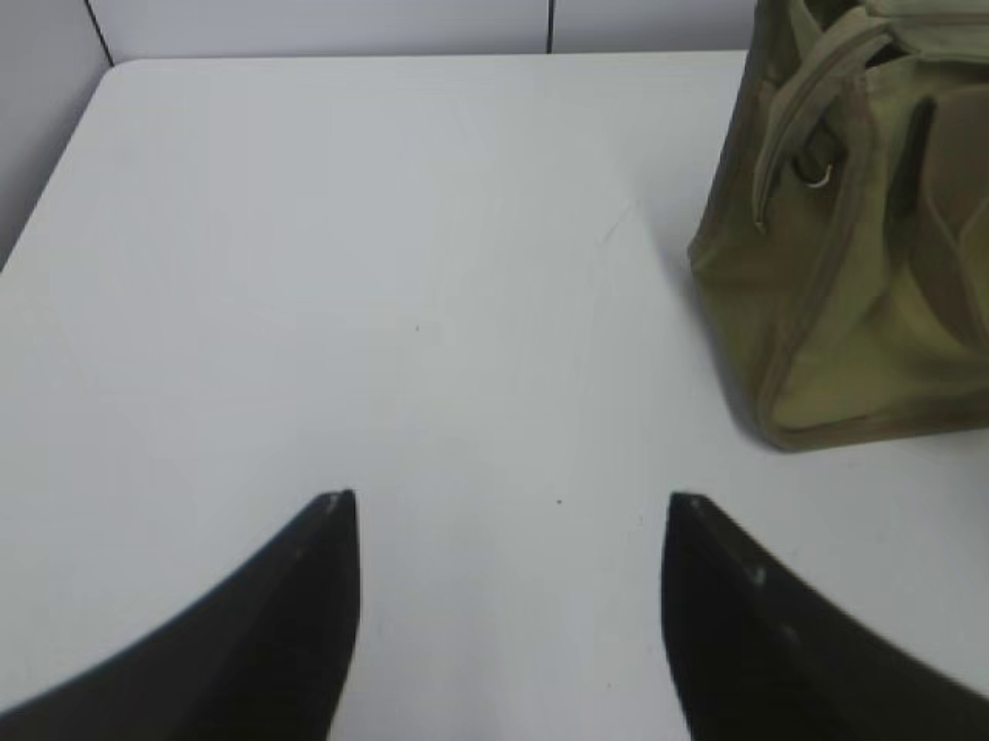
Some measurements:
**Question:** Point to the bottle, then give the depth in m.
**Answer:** can't see any bottle

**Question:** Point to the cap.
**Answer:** not in view

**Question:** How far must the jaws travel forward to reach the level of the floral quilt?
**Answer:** no floral quilt in view

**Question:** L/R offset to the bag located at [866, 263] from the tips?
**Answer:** right 0.159 meters

